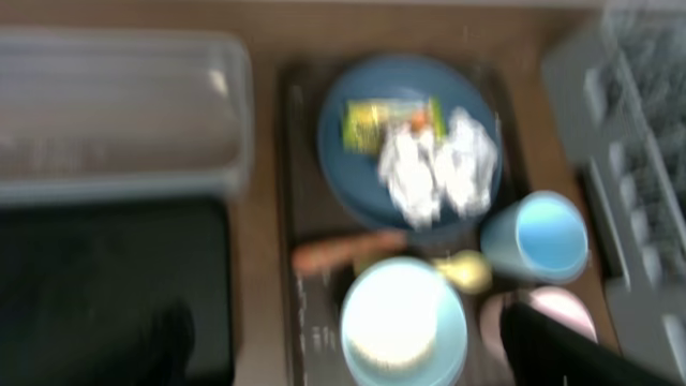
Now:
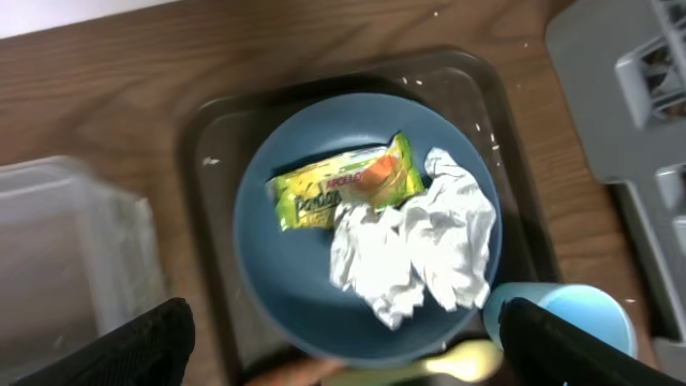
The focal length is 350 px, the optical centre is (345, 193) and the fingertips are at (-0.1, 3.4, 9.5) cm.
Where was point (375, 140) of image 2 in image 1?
[416, 96]
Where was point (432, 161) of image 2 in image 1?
[454, 118]
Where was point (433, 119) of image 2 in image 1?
[460, 86]
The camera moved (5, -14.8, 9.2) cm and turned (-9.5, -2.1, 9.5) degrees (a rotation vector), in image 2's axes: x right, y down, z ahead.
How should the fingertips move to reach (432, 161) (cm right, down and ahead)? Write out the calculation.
Match in image 1: (454, 118)
Lens distortion: small
Corrected for the turn = (454, 118) rotated by (9.5, 2.1, -9.5) degrees = (455, 34)
Shift in y = 34 − 161 = -127 px
Pixels from centre = 34 − 193 = -159 px
Depth = (focal length × move down − pixels from centre × move ahead) / shift = (350 × (-14.8) − (-159) × 9.2) / (-127) = (-5180 − (-1462.8)) / (-127) = -3717.2 / (-127) = 29.3 cm
Right of the camera = (x − centre x) × depth / focal length = (432 − 345) × 29.3 / 350 = 7.3 cm
Down from the camera = (y − centre y) × depth / focal length = (161 − 193) × 29.3 / 350 = -2.7 cm
From the fingertips = (right, down, depth) − fingertips = (7.3, -2.7, 29.3) − (-0.1, 3.4, 9.5) = (7.4, -6.1, 19.8) cm
Between the fingers? no
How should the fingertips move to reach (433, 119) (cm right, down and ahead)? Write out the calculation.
Match in image 1: (460, 86)
Lens distortion: small
Corrected for the turn = (460, 86) rotated by (9.5, 2.1, -9.5) degrees = (457, -4)
Shift in y = -4 − 119 = -123 px
Pixels from centre = -4 − 193 = -197 px
Depth = (focal length × move down − pixels from centre × move ahead) / shift = (350 × (-14.8) − (-197) × 9.2) / (-123) = (-5180 − (-1812.4)) / (-123) = -3367.6 / (-123) = 27.4 cm
Right of the camera = (x − centre x) × depth / focal length = (433 − 345) × 27.4 / 350 = 6.9 cm
Down from the camera = (y − centre y) × depth / focal length = (119 − 193) × 27.4 / 350 = -5.8 cm
From the fingertips = (right, down, depth) − fingertips = (6.9, -5.8, 27.4) − (-0.1, 3.4, 9.5) = (7.0, -9.2, 17.9) cm
Between the fingers? no
